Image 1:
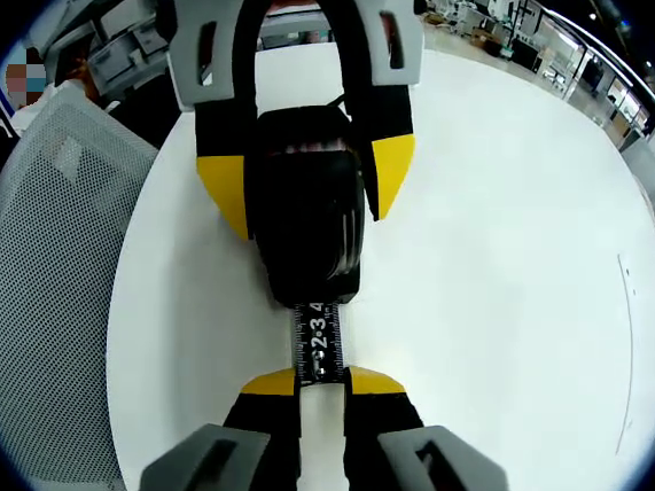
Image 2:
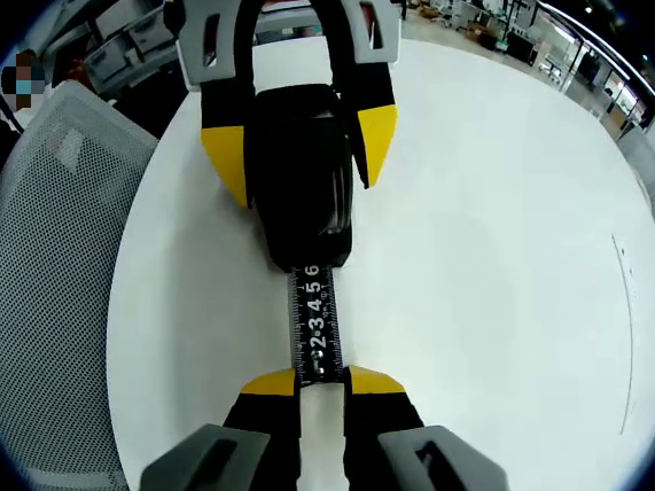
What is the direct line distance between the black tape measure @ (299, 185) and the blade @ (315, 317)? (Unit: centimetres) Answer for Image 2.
6.5 centimetres.
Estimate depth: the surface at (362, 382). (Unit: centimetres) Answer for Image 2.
8.5 centimetres.
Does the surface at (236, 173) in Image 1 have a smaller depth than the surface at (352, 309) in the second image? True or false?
True.
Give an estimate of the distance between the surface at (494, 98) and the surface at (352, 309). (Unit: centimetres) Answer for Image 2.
35.7 centimetres.
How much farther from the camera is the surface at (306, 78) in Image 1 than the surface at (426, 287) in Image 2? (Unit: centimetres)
11.6 centimetres.
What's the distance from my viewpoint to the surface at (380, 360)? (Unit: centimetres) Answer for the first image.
12.4 centimetres.
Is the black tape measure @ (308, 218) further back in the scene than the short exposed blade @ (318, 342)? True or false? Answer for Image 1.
False.
